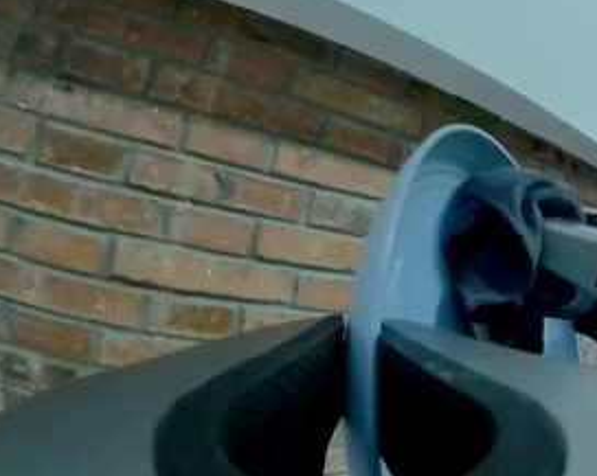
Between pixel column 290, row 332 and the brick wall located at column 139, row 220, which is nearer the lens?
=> pixel column 290, row 332
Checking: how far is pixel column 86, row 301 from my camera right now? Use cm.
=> 39.5
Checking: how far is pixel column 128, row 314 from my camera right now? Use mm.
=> 413
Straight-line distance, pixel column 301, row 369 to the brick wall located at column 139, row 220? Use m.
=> 0.374
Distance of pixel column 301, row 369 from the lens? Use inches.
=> 3.6
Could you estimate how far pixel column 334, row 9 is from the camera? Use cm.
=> 30.9
